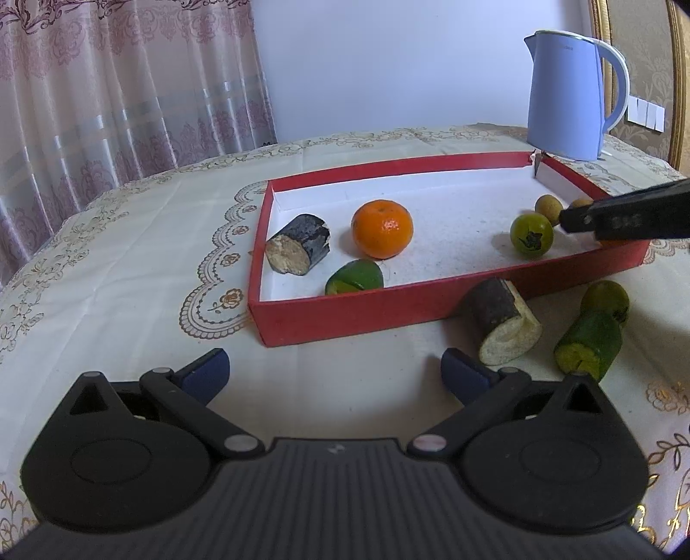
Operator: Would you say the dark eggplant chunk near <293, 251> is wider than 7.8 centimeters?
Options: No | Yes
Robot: No
